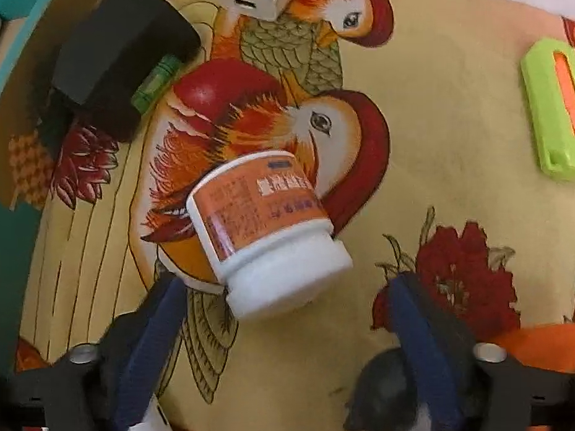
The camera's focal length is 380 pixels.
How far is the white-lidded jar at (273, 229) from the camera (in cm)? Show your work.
Real size ~ 3.9 cm
Edge pixels: (208, 260), (322, 207)
Size in pixels = sqrt((322 - 208)**2 + (260 - 207)**2) = 126 px
Depth = focal length * real size / size in pixels = 380 * 3.9 / 126 = 11.8 cm
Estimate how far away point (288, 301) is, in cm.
11.4
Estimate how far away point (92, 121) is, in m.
0.154
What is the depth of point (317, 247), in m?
0.110
